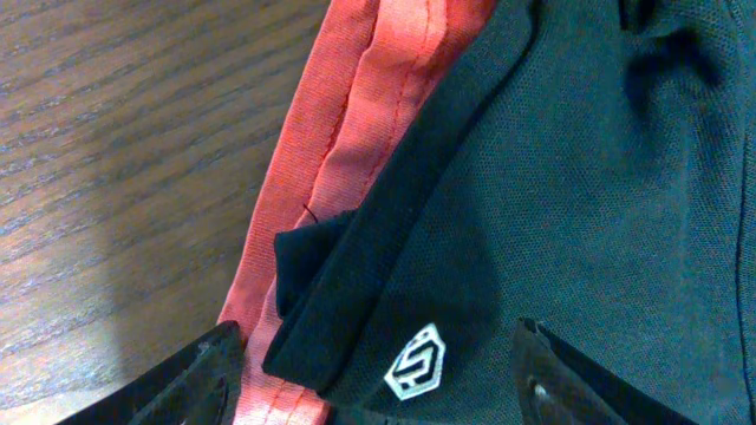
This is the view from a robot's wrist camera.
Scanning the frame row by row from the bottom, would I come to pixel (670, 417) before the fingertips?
Yep
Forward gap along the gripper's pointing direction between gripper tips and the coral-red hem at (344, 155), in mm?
22 mm
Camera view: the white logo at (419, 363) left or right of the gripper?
Right
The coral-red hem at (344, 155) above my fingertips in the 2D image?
Yep
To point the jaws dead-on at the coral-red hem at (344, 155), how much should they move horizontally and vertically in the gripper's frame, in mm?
Left 8 mm / up 43 mm
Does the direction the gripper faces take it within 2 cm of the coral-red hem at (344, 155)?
Nope
